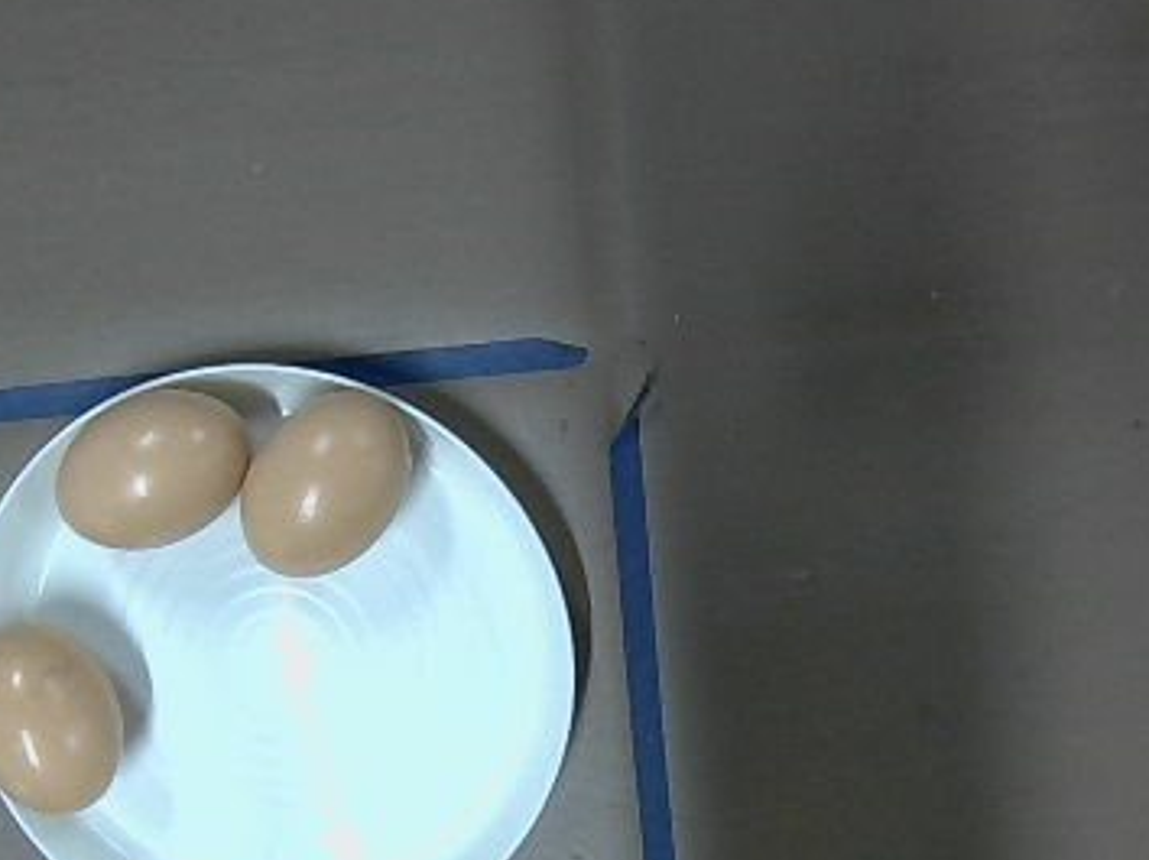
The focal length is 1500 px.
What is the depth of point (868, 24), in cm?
41.9
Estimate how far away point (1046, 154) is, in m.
0.425
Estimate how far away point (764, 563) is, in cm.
45.2
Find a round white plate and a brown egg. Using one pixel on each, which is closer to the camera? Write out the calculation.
Round white plate: at (345, 738), depth ~ 46.1 cm
Brown egg: at (157, 462), depth ~ 41.2 cm
Depths: 41.2 < 46.1
Answer: brown egg
